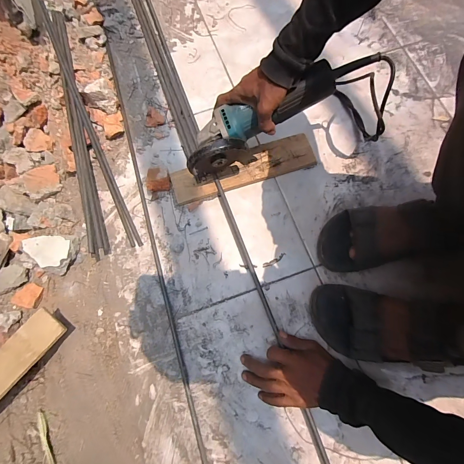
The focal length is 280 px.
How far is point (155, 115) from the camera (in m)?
0.60
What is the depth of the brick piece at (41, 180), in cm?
58.5
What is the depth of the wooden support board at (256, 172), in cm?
56.8
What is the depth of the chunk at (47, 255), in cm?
54.1
